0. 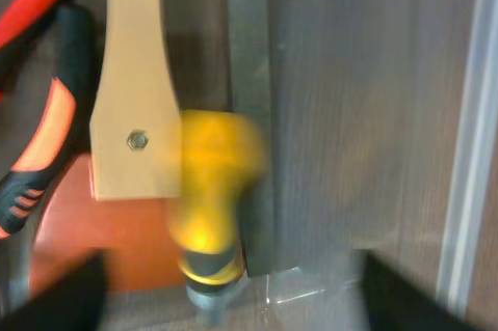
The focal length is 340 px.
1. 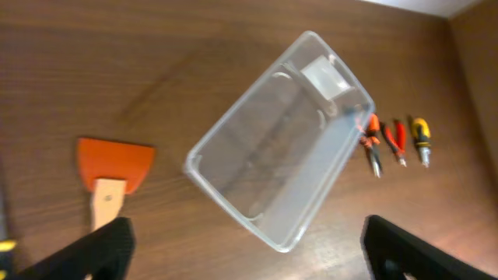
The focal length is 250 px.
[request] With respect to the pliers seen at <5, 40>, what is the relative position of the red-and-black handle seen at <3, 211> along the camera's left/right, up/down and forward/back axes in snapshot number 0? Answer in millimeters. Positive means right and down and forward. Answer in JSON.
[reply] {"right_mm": -9, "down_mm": 60, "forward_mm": 12}
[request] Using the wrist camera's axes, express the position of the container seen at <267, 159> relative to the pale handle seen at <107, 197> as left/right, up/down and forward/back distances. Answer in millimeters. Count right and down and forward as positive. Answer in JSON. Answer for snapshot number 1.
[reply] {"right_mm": 217, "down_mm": -41, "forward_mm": 127}
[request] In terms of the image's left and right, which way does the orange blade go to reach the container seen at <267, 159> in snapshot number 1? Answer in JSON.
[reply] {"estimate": "right"}
